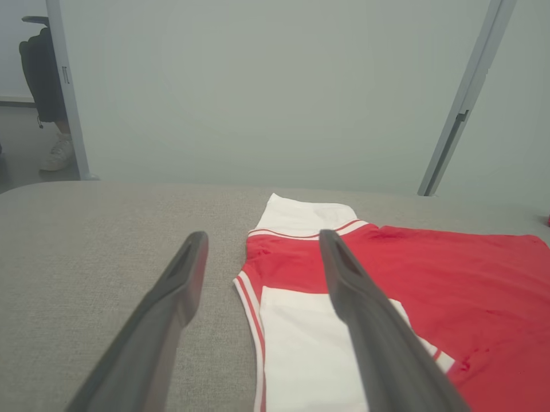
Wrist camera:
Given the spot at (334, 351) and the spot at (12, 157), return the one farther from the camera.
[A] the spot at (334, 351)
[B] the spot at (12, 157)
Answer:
B
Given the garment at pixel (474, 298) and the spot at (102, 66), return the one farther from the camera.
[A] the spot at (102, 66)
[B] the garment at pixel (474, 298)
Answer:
A
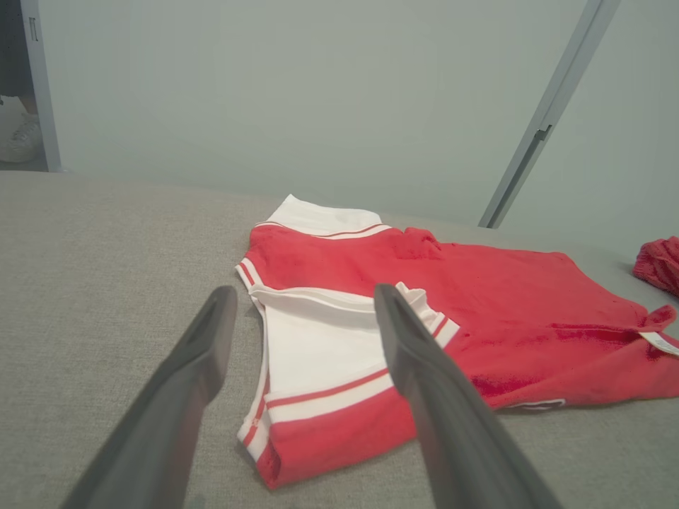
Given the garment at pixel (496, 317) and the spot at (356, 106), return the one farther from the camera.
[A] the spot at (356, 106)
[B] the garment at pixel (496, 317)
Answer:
A
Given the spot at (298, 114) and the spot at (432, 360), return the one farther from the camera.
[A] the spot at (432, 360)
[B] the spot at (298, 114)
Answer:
B
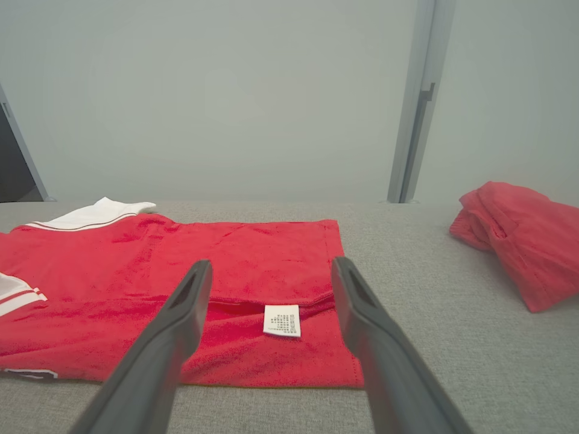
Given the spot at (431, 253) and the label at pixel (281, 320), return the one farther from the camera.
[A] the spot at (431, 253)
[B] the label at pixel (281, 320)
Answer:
A
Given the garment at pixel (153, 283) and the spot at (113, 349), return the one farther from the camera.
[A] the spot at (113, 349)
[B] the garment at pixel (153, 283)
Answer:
B
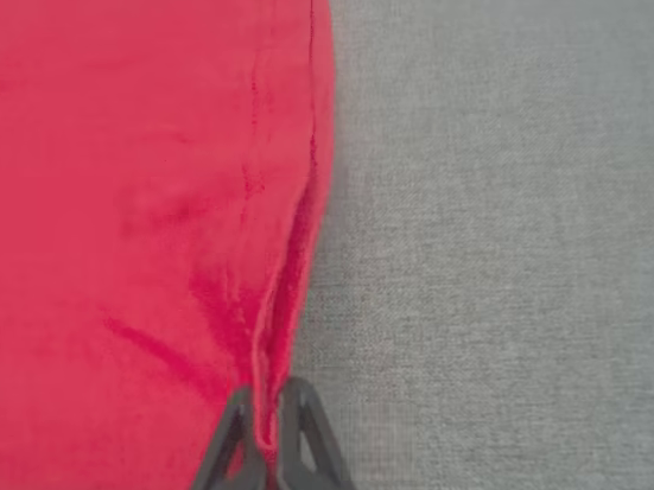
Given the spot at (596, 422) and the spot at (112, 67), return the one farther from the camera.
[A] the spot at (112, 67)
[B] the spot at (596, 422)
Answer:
A
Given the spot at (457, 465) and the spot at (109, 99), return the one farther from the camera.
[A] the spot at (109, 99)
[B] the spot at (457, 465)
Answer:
A
